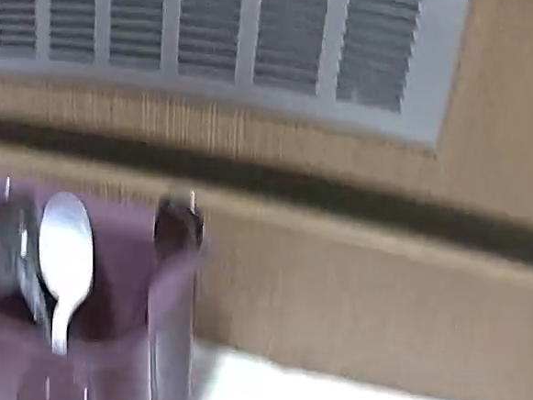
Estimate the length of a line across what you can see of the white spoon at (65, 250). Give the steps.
Real size: about 6.0 cm
Opposite edges: (63, 191), (69, 323)
Size in pixels = sqrt((69 - 63)^2 + (323 - 191)^2) = 132 px
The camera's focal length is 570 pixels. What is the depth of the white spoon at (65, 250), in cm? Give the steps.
Depth = focal length * real size / size in pixels = 570 * 6.0 / 132 = 25.9 cm
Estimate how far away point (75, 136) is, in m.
0.296
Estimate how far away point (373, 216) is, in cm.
27.5
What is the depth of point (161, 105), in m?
0.265
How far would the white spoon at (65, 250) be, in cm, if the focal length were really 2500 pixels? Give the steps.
Depth = focal length * real size / size in pixels = 2500 * 6.0 / 132 = 113.6 cm
